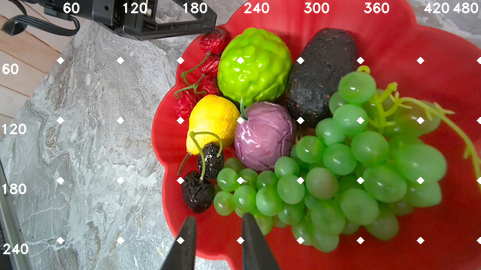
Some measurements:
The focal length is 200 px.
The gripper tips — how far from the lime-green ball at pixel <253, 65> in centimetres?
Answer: 11.7cm
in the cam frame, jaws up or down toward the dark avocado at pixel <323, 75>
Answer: up
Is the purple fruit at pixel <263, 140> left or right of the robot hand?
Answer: right
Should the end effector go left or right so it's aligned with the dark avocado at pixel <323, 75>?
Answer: right
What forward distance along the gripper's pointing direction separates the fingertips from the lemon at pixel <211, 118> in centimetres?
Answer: 10.2cm
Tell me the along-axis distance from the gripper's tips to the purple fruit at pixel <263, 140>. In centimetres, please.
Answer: 7.0cm
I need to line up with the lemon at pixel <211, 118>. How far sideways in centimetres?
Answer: left: 0.3cm
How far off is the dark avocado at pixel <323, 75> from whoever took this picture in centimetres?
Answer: 15.5cm
